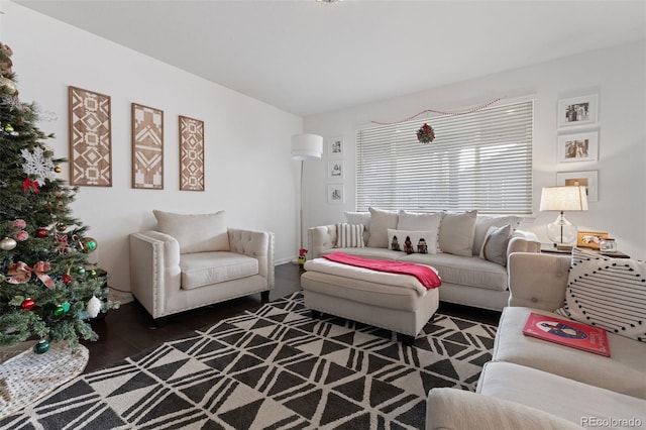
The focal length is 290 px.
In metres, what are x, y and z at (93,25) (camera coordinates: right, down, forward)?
(-2.01, -1.66, 2.54)

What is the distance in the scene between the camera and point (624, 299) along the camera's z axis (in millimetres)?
1273

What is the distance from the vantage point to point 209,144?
374cm

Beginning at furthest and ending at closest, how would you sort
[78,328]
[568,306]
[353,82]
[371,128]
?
[371,128]
[353,82]
[78,328]
[568,306]

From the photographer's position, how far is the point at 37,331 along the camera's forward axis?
1.57 m

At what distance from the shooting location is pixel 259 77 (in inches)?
140

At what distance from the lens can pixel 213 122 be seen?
3770 millimetres

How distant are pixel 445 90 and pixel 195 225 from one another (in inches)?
139

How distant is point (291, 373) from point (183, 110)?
3.13 metres

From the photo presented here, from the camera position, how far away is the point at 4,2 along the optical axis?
7.26 ft

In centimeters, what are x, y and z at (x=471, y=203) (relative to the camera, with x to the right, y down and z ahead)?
(189, -15, 369)

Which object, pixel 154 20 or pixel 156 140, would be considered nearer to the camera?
pixel 154 20

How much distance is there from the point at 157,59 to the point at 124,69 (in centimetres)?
38

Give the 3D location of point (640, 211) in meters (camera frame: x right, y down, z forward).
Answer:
(3.03, -0.03, 2.77)

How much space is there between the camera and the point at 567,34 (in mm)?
2670

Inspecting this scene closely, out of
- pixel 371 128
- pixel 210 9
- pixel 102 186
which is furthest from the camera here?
pixel 371 128

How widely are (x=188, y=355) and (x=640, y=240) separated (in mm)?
4068

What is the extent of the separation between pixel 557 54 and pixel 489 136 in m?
0.98

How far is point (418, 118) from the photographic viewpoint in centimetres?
402

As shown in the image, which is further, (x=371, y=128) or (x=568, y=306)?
(x=371, y=128)

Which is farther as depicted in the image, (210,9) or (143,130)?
(143,130)

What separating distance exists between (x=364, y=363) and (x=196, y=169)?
2.94 meters

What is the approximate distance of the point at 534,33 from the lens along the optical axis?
2.65m
